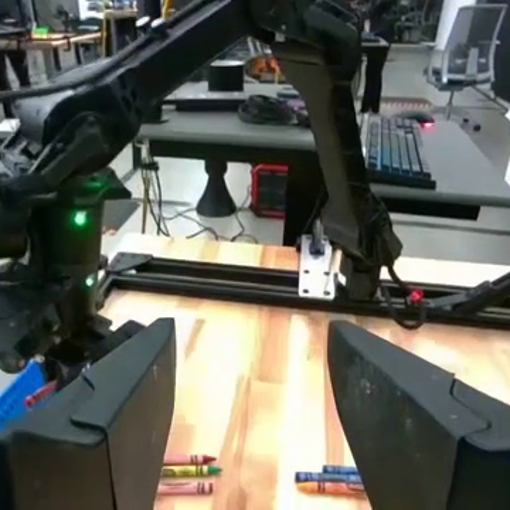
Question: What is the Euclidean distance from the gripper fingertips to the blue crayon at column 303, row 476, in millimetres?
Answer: about 373 millimetres

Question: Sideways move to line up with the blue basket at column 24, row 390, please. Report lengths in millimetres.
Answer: 205 millimetres to the left

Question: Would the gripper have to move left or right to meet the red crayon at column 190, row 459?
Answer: left

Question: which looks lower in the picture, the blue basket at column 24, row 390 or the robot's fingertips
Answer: the blue basket at column 24, row 390

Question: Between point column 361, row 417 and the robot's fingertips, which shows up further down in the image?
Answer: point column 361, row 417

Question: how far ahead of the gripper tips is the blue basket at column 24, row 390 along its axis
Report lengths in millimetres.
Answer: about 300 millimetres

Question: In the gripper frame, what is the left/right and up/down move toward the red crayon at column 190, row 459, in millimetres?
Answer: 32 millimetres to the left, then 278 millimetres down

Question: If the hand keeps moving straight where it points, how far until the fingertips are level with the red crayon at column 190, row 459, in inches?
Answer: about 10.0 inches

